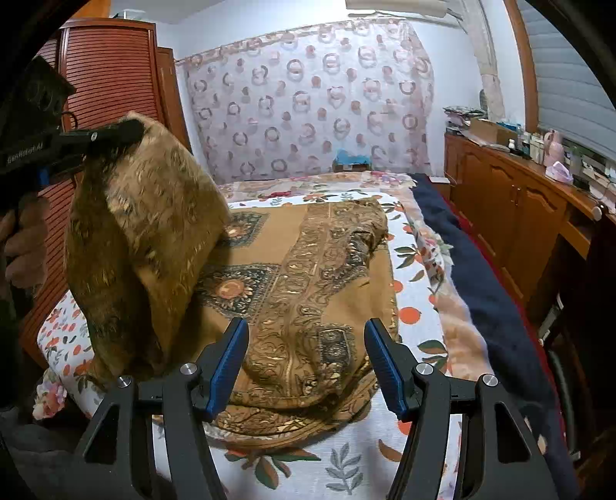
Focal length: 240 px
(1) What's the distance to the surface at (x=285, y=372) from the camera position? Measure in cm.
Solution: 15.4
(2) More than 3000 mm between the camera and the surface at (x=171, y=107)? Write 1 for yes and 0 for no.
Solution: 0
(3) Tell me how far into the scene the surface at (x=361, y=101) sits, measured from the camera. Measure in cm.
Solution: 165.0
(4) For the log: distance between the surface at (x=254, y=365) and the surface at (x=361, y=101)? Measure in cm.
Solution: 213.2
